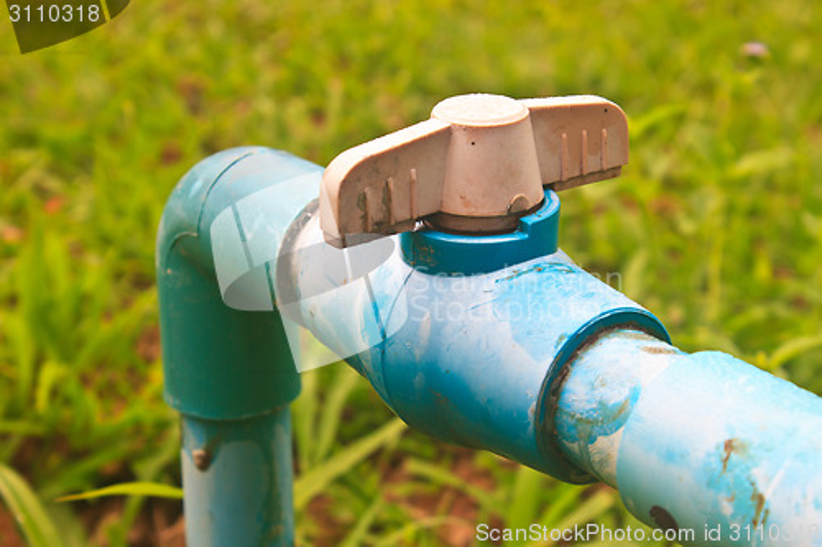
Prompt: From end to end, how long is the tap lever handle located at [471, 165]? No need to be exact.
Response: 0.08 m.

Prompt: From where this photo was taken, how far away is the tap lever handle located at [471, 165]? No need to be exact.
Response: 0.39 m.

